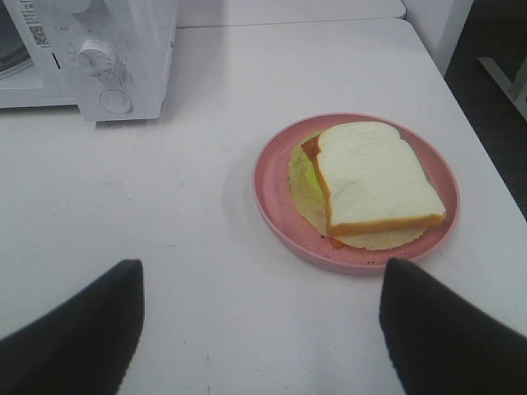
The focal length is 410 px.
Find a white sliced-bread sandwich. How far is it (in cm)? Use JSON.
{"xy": [377, 189], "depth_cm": 39.8}
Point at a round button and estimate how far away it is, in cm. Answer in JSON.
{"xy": [116, 102], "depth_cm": 49.4}
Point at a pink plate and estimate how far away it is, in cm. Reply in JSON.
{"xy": [290, 226], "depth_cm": 42.4}
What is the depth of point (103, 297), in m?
0.092
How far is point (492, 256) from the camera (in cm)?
40.9
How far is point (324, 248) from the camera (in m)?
0.407
